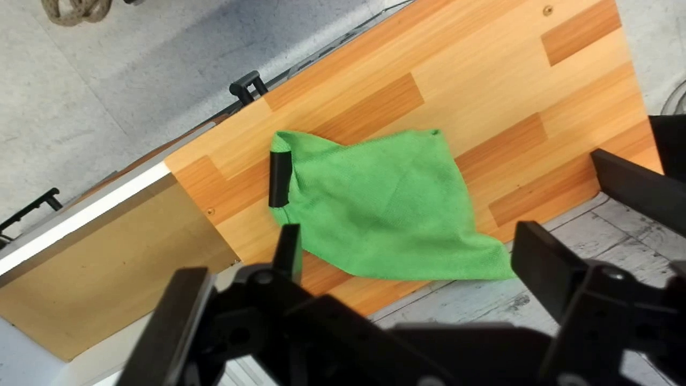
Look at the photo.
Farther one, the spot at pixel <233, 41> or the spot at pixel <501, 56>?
the spot at pixel <233, 41>
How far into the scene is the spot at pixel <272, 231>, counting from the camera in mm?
around 380mm
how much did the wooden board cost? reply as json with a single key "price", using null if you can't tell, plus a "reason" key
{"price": null, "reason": "can't tell the price from a photo"}
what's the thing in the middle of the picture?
it's a green cloth with a black patch on its left edge.
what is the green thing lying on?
a wooden surface
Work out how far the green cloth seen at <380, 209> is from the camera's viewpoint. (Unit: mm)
around 313mm
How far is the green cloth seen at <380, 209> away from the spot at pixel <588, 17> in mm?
around 218mm
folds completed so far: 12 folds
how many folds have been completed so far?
12 folds
